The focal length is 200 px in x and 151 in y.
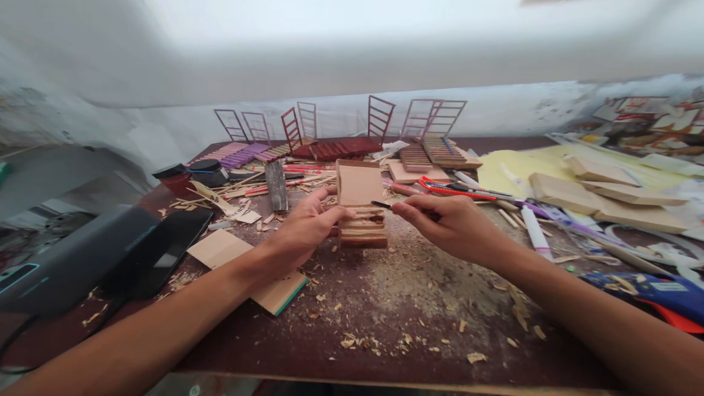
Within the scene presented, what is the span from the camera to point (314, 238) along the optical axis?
193 mm

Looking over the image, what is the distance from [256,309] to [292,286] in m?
0.05

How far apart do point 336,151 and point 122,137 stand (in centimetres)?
73.5

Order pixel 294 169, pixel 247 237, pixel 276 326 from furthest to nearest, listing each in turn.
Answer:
pixel 294 169, pixel 247 237, pixel 276 326

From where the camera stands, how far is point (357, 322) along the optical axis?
0.21 m

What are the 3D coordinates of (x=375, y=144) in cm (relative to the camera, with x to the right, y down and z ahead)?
(5.1, -16.2, 45.7)

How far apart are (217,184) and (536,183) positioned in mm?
601

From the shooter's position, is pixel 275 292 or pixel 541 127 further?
pixel 541 127

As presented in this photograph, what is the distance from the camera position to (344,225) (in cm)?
24.4

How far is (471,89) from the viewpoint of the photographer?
20.64 inches

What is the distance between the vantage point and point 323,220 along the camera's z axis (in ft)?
0.65

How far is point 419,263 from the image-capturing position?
26.9cm

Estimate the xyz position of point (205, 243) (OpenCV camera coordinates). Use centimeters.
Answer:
(-20.8, 8.5, 25.5)

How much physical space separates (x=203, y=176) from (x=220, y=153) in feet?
0.48

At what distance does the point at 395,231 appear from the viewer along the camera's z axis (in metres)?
0.31

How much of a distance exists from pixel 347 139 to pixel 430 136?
0.726 feet

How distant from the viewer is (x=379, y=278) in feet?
0.82

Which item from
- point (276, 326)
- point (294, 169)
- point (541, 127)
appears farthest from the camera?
point (541, 127)

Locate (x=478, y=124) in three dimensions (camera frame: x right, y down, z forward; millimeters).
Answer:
(363, -283, 615)

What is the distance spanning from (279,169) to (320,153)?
0.353ft

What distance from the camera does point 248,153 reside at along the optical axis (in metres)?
0.47

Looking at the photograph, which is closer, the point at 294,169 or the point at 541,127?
the point at 294,169

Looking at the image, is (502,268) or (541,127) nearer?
(502,268)
